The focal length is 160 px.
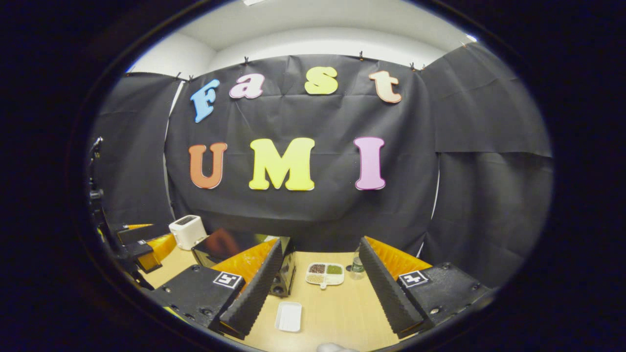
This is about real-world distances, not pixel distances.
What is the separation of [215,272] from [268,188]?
74.1 cm

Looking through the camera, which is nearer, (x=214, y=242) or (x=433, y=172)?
(x=214, y=242)

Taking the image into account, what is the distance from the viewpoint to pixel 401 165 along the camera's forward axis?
72.9cm

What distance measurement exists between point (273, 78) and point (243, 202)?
0.852m

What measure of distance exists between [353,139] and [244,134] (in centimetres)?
58.1

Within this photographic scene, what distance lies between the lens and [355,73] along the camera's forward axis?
0.711 metres

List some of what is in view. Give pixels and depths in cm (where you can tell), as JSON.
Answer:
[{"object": "oven", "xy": [234, 250], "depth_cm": 42.6}, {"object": "shallow white tray", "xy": [288, 316]}]

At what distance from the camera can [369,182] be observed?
2.446 feet

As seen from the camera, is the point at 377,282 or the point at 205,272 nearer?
the point at 205,272

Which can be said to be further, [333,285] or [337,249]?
[337,249]

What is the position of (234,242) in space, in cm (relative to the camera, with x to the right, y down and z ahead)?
(-30.1, 26.4, 47.7)

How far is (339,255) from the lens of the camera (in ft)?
2.203

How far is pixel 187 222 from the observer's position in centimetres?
61.1

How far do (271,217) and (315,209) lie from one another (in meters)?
0.244

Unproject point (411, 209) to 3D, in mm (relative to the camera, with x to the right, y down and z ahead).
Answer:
(529, 191, 737)

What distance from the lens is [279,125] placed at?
0.765m

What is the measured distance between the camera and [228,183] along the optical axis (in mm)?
787

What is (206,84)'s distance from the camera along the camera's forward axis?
28.00 inches
